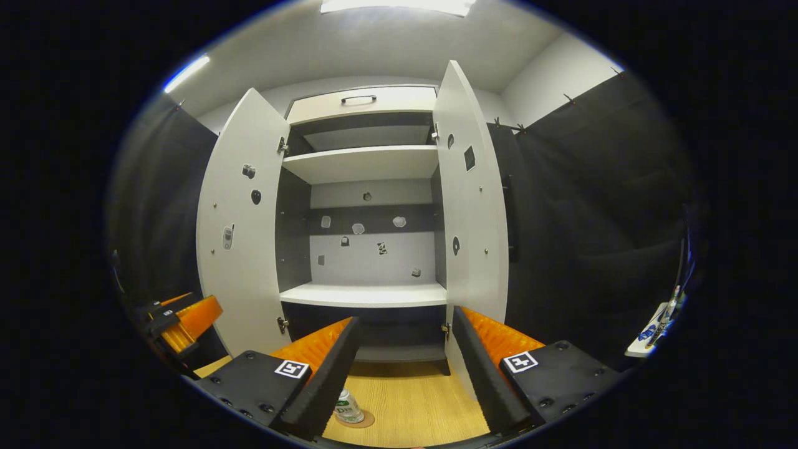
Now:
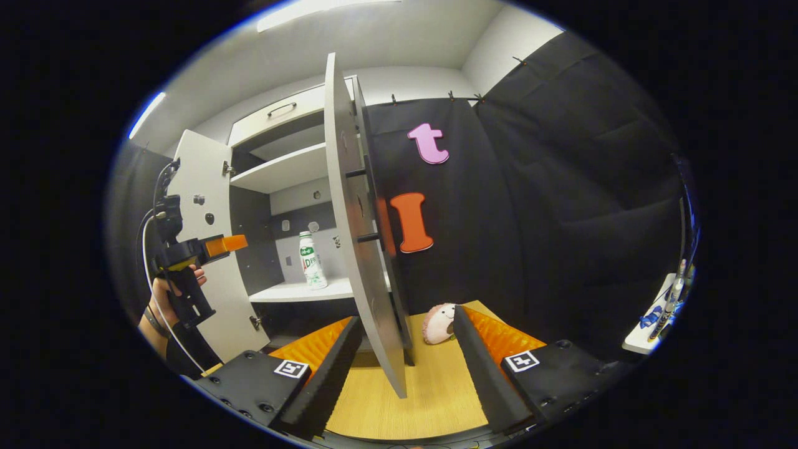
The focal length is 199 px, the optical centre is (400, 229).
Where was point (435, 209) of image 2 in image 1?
hidden
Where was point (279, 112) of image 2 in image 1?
[355, 101]
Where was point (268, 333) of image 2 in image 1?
[291, 338]
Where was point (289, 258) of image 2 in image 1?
[322, 257]
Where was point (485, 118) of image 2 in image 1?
[525, 149]
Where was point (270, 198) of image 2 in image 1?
[311, 190]
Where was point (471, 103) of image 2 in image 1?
[513, 133]
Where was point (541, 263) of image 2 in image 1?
[556, 289]
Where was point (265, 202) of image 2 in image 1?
[306, 193]
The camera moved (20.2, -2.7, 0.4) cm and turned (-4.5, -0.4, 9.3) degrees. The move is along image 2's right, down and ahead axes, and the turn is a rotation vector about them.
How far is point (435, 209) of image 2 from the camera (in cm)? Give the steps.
Same point in image 1: hidden, so can't triangulate
Depth ≈ 97.1 cm
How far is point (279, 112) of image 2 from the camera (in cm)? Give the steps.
Same point in image 1: (355, 101)
Lens distortion: too large to triangulate
Depth ≈ 49.0 cm
